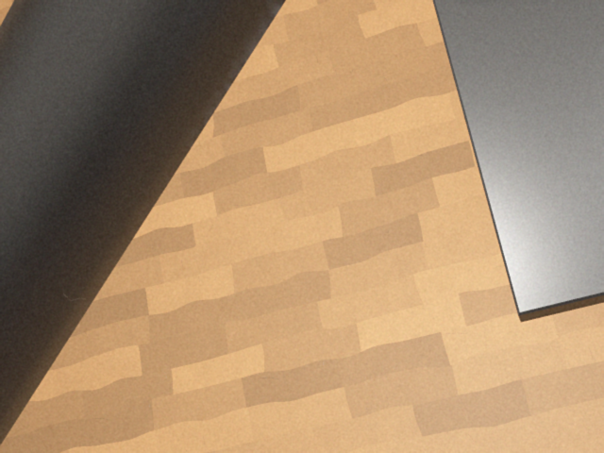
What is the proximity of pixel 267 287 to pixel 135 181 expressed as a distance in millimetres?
1329

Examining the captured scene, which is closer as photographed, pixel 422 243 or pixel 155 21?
pixel 155 21

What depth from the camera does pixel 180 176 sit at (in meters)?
1.62

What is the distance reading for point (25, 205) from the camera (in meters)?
0.17

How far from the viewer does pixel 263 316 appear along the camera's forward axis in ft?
4.86

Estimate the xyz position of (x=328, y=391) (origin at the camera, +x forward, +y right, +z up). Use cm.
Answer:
(140.6, 4.4, -26.7)

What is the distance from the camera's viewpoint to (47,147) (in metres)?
0.16

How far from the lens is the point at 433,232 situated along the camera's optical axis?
4.702ft

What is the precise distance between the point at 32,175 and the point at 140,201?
23 mm

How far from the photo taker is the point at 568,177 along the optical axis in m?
0.68

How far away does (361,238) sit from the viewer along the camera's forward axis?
4.821 feet

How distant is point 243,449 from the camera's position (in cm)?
142.0

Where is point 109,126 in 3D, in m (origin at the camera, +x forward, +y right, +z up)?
(0.162, -0.036, 0.019)

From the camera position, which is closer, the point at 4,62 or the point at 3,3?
the point at 4,62

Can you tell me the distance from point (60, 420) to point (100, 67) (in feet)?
4.88

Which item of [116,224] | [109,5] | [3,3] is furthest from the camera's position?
[3,3]

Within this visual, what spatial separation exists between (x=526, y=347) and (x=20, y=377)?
1.22 metres

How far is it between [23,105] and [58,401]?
148.4 cm

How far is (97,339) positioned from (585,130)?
1098mm

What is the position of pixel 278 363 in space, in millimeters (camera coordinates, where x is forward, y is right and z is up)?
(1447, -39, -229)

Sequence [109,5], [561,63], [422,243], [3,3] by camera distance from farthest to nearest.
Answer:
[3,3] → [422,243] → [561,63] → [109,5]

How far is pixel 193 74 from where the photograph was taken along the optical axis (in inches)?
6.43
